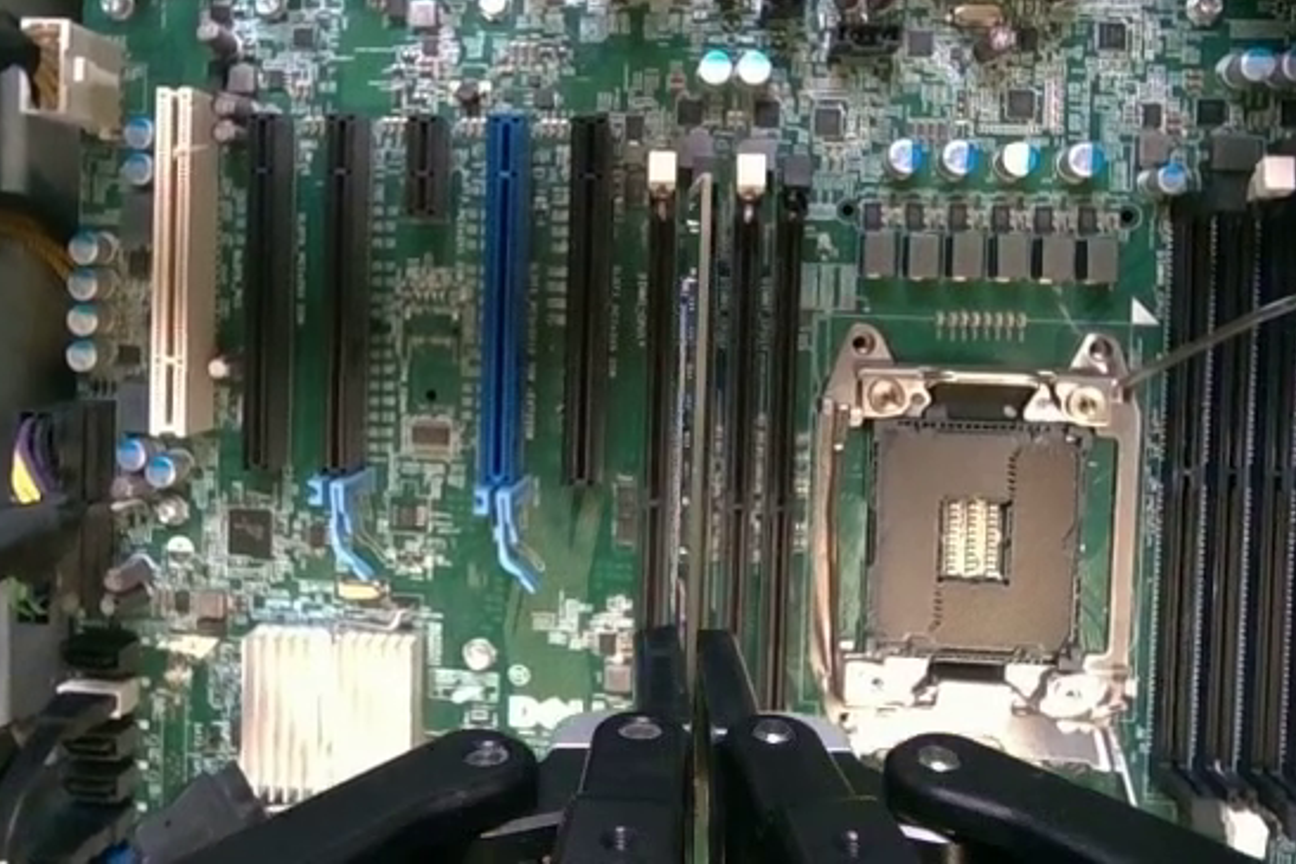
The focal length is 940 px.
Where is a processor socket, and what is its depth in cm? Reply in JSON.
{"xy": [970, 533], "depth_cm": 22.8}
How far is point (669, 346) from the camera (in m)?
0.232
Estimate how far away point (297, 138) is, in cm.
24.0
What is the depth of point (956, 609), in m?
0.228
